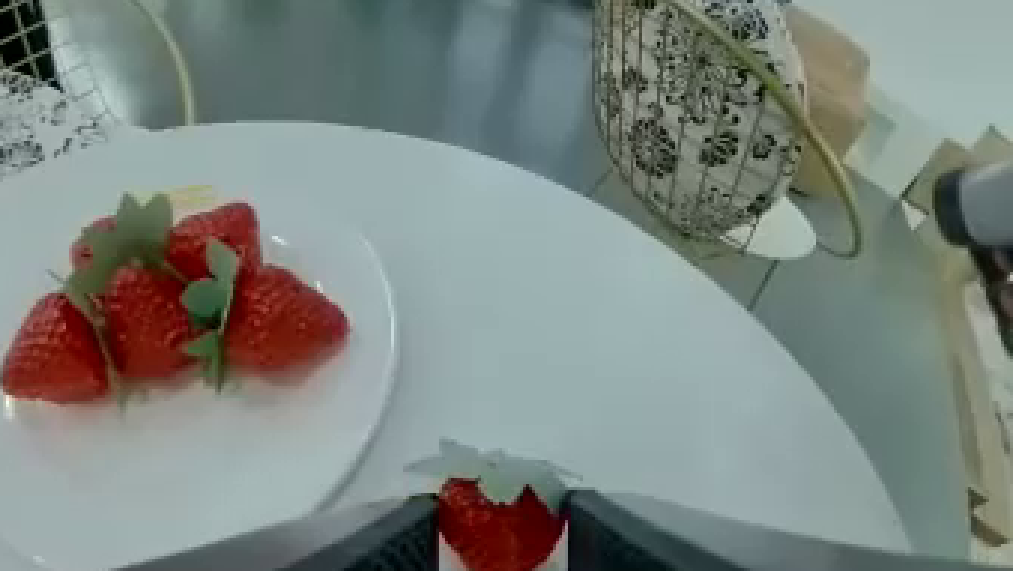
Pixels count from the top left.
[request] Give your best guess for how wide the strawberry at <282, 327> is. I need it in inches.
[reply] 1.3
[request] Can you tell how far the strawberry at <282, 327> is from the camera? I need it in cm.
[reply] 12.0
